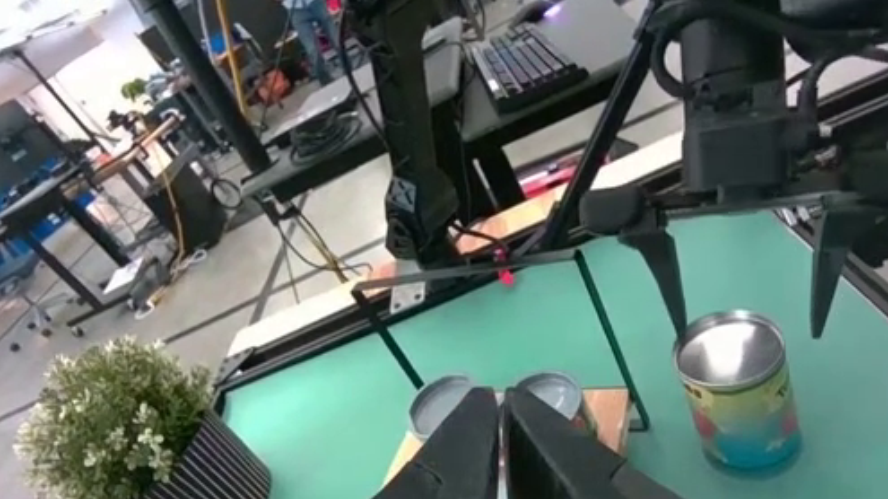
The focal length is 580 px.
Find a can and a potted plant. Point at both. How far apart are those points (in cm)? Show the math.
Can: pixel (731, 359), depth ≈ 36.3 cm
Potted plant: pixel (131, 455), depth ≈ 49.6 cm
Difference across the image ≈ 45.9 cm
Depth difference = 49.6 − 36.3 = 13.3 cm
Straight-line distance = √(difference across the image² + depth difference²) = √(45.9² + 13.3²) = 47.8 cm
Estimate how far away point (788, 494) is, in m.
0.377
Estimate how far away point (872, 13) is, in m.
0.281
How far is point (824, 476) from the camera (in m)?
0.375
